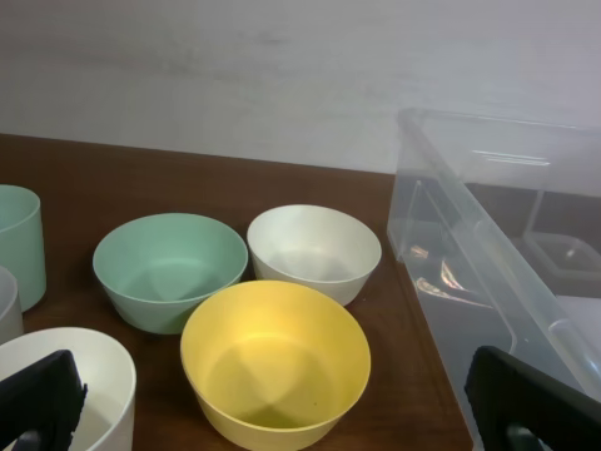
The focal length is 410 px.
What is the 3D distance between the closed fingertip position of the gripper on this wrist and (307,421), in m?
0.185

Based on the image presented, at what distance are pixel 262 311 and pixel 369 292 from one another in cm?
12.2

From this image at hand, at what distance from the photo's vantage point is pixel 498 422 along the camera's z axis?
0.086 metres

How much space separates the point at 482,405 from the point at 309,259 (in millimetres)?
318

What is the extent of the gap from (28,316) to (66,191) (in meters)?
0.213

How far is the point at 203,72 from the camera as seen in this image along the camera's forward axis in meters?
0.553

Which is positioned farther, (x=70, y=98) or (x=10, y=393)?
(x=70, y=98)

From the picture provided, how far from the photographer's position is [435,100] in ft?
1.897

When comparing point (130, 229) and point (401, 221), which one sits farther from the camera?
point (401, 221)

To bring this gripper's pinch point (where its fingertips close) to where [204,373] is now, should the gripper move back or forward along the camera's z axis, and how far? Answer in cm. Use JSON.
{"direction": "forward", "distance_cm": 17.4}

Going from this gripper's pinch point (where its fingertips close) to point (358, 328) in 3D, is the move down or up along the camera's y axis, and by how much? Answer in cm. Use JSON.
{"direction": "down", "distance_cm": 3.4}

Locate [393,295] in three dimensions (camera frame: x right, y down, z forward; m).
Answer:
(0.086, 0.065, 0.383)

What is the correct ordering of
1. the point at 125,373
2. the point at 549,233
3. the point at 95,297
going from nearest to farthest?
the point at 125,373
the point at 95,297
the point at 549,233

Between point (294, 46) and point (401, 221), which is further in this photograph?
point (294, 46)

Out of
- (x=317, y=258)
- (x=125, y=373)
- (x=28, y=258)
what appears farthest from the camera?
(x=317, y=258)

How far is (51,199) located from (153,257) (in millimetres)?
187

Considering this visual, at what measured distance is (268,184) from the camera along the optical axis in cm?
55.0

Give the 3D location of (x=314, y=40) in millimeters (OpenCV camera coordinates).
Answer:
(18, -243, 535)

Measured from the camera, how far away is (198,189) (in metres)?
0.516

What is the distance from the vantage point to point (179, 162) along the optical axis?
580 millimetres

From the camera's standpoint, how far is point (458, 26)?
1.743ft

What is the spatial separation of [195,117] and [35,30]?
0.773 feet

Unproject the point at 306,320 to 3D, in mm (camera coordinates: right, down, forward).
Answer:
(4, 70, 302)

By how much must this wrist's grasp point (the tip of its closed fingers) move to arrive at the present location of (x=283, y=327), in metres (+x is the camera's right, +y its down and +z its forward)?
(-0.007, 0.044, 0.214)

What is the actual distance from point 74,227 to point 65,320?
0.454 feet

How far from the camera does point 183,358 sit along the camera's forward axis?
0.230 metres

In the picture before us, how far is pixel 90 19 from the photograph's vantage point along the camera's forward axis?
51.6 centimetres
